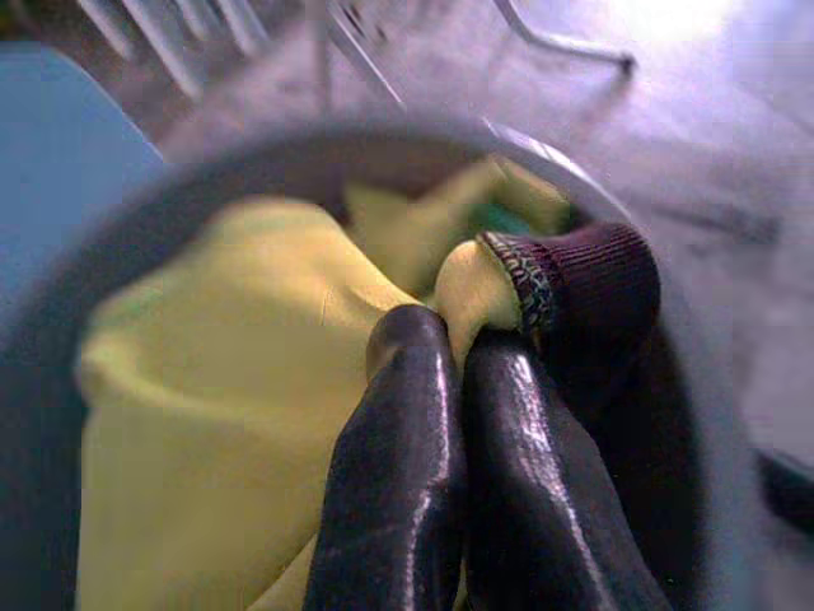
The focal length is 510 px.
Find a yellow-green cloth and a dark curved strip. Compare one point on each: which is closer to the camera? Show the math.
Yellow-green cloth: at (249, 308), depth ≈ 15.1 cm
Dark curved strip: at (402, 463), depth ≈ 5.7 cm
Depths: 5.7 < 15.1
Closer: dark curved strip
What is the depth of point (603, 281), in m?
0.084
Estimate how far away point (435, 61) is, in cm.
120.1
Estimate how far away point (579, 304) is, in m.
0.080
